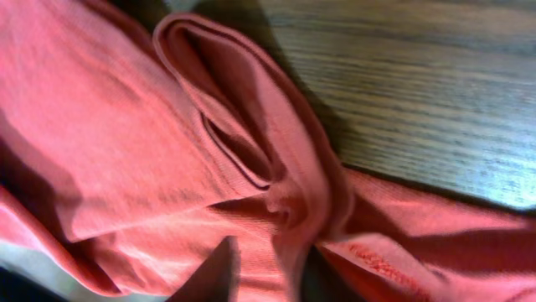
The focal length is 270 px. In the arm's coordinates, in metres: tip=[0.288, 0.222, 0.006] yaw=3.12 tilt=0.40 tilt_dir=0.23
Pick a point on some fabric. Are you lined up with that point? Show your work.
Fabric: pixel (168, 156)
Spot straight below the gripper: (272, 235)
Offset right in the image ≈ -0.042 m
Offset up in the image ≈ 0.025 m
Image right, in the arm's axes = (cos(yaw), sin(yaw)) = (cos(3.12), sin(3.12)) = (-1.000, 0.022)
Image up, in the arm's axes = (-sin(yaw), cos(yaw)) = (-0.022, -1.000)
Move = offset right · image right + offset up · image up = -0.042 · (-1.000, 0.022) + 0.025 · (-0.022, -1.000) = (0.041, -0.026) m
Target = tip + move = (0.288, 0.222) + (0.041, -0.026) = (0.329, 0.196) m
Length of the move = √(0.041² + (-0.026)²) = 0.049 m
Lined up (within 0.02 m)? 0.049 ≥ 0.02, so no
